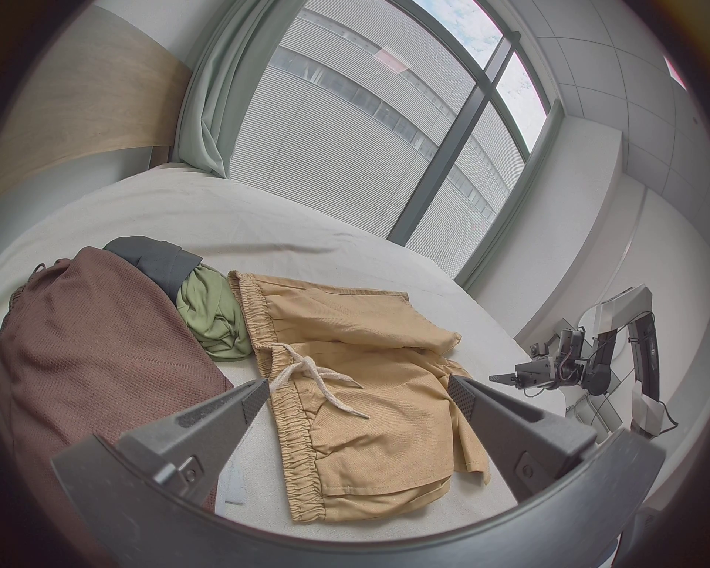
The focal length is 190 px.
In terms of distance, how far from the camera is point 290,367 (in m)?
0.186

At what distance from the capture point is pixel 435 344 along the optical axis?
342mm

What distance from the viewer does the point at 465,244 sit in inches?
67.16

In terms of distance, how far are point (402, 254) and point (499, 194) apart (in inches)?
53.09

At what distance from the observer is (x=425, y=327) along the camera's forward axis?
45.8 centimetres

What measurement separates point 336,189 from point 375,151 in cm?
35.1

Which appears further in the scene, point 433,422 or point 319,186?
point 319,186

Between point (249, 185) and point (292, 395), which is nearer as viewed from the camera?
point (292, 395)

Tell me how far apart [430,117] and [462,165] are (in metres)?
0.434

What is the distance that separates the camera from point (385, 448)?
0.156m

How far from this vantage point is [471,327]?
2.203ft

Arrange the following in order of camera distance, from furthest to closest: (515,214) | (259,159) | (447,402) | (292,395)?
(515,214) → (259,159) → (447,402) → (292,395)

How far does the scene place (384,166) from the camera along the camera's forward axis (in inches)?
44.29

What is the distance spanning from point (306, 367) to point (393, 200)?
1.367 m

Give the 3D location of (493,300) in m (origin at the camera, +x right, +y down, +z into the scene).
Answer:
(1.412, 0.154, 1.669)

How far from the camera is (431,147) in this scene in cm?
113.5

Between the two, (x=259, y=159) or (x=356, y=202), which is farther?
(x=356, y=202)

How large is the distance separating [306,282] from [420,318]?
323mm

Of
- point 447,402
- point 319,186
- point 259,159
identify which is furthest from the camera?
point 319,186

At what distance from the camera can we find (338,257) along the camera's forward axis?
591mm

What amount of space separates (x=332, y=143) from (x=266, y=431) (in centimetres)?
124.2

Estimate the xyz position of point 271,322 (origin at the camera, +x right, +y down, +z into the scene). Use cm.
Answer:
(-10.1, 4.5, 21.7)

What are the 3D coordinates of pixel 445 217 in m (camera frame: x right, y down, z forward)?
(0.750, -0.564, 1.442)
